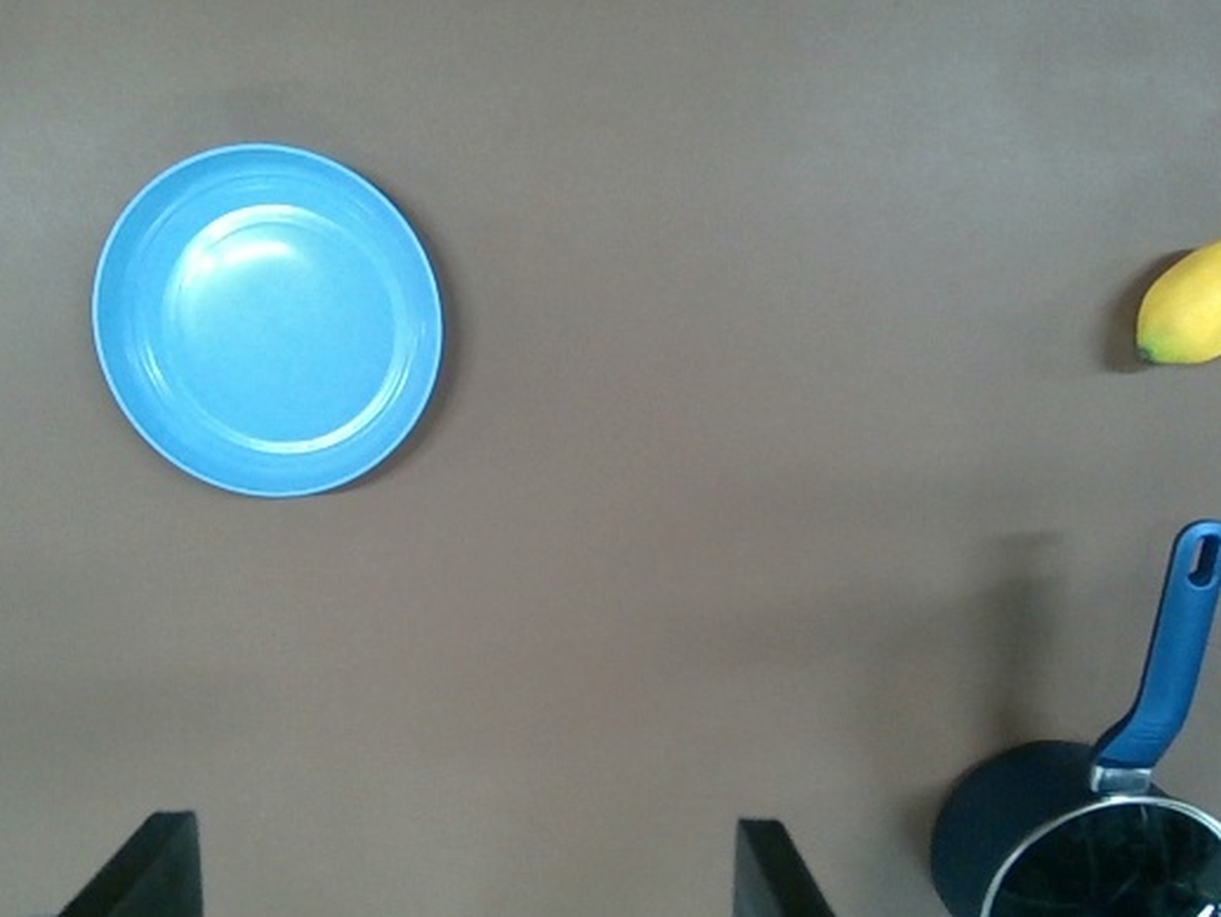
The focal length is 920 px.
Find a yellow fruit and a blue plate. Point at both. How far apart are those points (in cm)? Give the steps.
Yellow fruit: at (1215, 298), depth ~ 51.0 cm
Blue plate: at (265, 309), depth ~ 54.0 cm
Offset in the image plane ~ 54.4 cm
Depth offset = 54.0 - 51.0 = 3.0 cm
Total distance = sqrt(offset in the image plane**2 + depth offset**2) = sqrt(54.4**2 + 3.0**2) = 54.5 cm
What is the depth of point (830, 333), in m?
0.554
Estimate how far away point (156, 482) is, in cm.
56.5
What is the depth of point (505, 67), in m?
0.516
